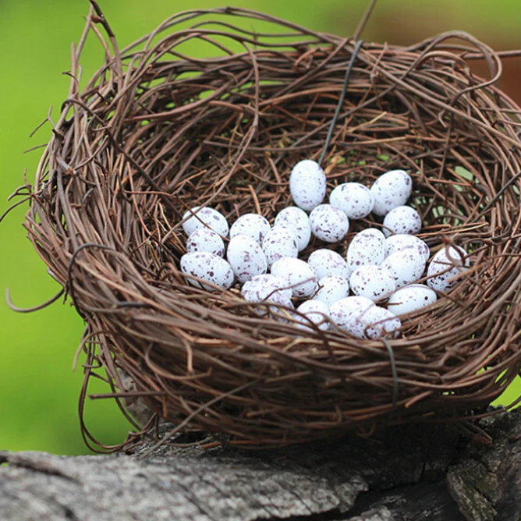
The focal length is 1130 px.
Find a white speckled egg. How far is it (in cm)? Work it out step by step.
Pixel: (207, 271)
Edge pixels: (180, 259), (233, 281)
Size in the image = √((233 − 180)² + (281 − 259)²) = 57 px
Actual size ≈ 1.8 cm
Depth = focal length × actual size / size in the image = 1130 × 1.8 / 57 = 35.7 cm
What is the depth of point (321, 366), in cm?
28.5
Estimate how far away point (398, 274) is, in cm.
35.8
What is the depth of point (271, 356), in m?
0.288
